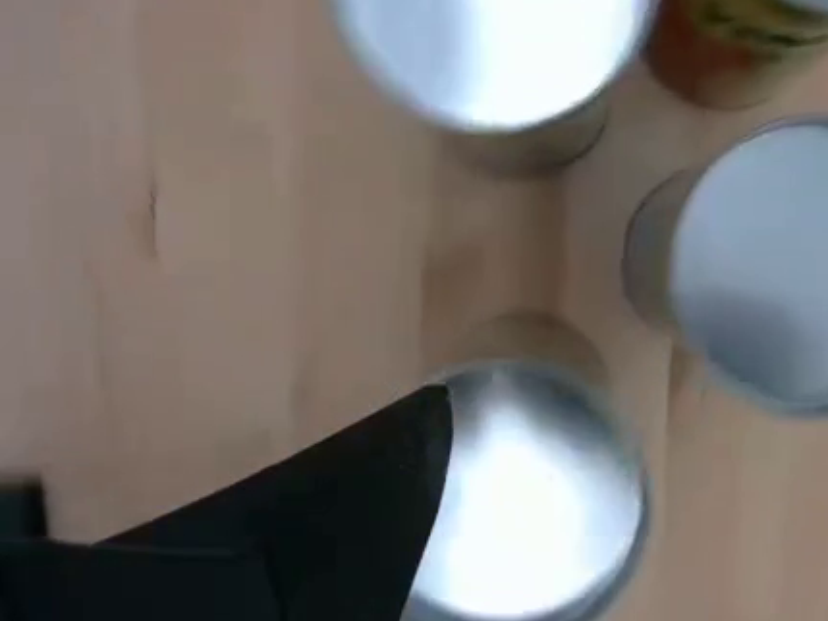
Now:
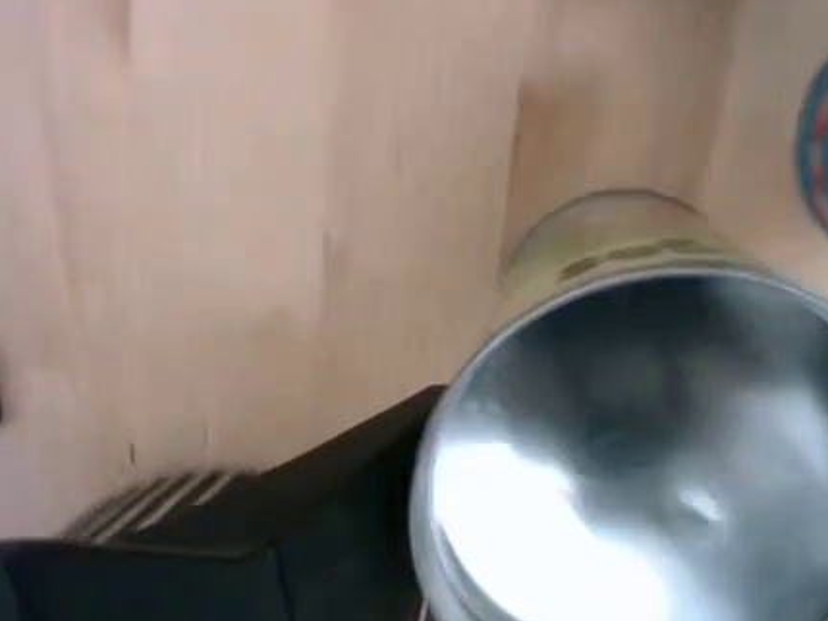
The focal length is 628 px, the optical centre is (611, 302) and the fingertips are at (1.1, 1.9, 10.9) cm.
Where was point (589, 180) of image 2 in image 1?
[479, 314]
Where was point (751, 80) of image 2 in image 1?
[583, 232]
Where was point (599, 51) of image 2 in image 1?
[476, 228]
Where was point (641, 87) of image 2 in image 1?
[508, 248]
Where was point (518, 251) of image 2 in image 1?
[433, 370]
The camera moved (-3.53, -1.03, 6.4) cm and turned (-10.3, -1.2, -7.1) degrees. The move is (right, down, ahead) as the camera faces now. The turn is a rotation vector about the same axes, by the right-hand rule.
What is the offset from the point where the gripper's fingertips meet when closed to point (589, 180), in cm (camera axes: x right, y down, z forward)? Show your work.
Same point in image 1: (479, 314)
Lens distortion: small
Without the rotation = (479, 314) rotated by (10.3, 1.2, 7.1) degrees = (497, 185)
Shift in x = 497 - 589 = -92 px
Pixels from centre = 497 - 611 = -114 px
Depth = (focal length * move right - pixels from centre * move ahead) / shift = (628 * (-3.53) - (-114) * 6.4) / (-92) = (-2216.84 - (-729.6)) / (-92) = -1487.24 / (-92) = 16.2 cm
Right of the camera = (x - centre x) * depth / focal length = (589 - 611) * 16.2 / 628 = -0.6 cm
Down from the camera = (y - centre y) * depth / focal length = (180 - 302) * 16.2 / 628 = -3.1 cm
Offset = (right, down, depth) - fingertips = (-0.6, -3.1, 16.2) - (1.1, 1.9, 10.9) = (-1.7, -5.0, 5.3) cm
Between the fingers? no
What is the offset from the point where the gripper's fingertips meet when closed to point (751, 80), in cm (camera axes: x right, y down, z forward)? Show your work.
Same point in image 1: (583, 232)
Lens distortion: small
Without the rotation = (583, 232) rotated by (10.3, 1.2, 7.1) degrees = (612, 112)
Shift in x = 612 - 751 = -139 px
Pixels from centre = 612 - 611 = 1 px
Depth = (focal length * move right - pixels from centre * move ahead) / shift = (628 * (-3.53) - 1 * 6.4) / (-139) = (-2216.84 - 6.4) / (-139) = -2223.24 / (-139) = 16.0 cm
Right of the camera = (x - centre x) * depth / focal length = (751 - 611) * 16.0 / 628 = 3.6 cm
Down from the camera = (y - centre y) * depth / focal length = (80 - 302) * 16.0 / 628 = -5.7 cm
Offset = (right, down, depth) - fingertips = (3.6, -5.7, 16.0) - (1.1, 1.9, 10.9) = (2.5, -7.6, 5.1) cm
Between the fingers? no
